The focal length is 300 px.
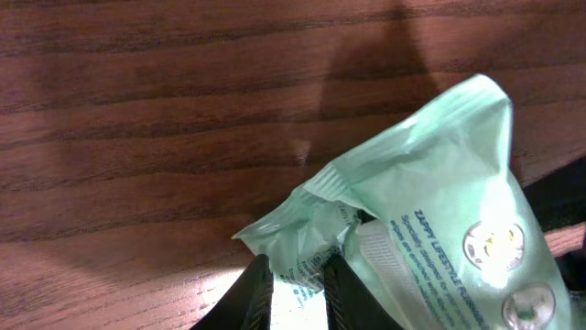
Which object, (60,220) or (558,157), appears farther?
(558,157)

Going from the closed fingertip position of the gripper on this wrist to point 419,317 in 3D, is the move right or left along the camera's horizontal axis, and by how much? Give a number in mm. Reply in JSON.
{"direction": "right", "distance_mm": 33}

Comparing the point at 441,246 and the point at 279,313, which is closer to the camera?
the point at 441,246

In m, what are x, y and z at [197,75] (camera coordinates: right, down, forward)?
(-0.027, -0.025, 0.083)

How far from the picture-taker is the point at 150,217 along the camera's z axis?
89 millimetres

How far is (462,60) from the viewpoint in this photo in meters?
0.102

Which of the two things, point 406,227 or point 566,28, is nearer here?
point 406,227

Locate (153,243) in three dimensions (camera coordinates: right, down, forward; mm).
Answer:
(-44, 24, 91)

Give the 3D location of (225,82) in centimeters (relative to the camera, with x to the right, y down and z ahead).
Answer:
(-2.0, -2.4, 8.5)

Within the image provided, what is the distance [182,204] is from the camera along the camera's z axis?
9.0 centimetres

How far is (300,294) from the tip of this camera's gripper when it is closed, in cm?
1.0

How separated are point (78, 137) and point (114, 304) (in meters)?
0.053

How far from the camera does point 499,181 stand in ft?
0.239

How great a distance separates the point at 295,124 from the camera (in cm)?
9.3

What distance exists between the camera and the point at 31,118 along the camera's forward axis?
75mm

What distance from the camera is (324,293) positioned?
95 millimetres

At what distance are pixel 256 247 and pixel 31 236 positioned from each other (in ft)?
0.206

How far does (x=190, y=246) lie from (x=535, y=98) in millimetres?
137

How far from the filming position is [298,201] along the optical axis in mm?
91

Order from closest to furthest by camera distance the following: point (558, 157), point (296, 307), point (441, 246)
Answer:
point (441, 246)
point (296, 307)
point (558, 157)

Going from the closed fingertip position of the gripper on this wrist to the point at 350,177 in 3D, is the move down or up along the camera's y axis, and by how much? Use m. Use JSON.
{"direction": "up", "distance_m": 0.030}

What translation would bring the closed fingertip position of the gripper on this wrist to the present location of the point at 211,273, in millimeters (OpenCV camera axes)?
(-27, 2, 3)

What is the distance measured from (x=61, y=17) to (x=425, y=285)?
0.365ft

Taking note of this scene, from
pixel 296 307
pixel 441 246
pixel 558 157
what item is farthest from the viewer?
pixel 558 157

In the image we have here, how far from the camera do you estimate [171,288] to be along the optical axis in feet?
0.314

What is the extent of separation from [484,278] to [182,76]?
0.092 metres

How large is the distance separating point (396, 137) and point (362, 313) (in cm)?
4.7
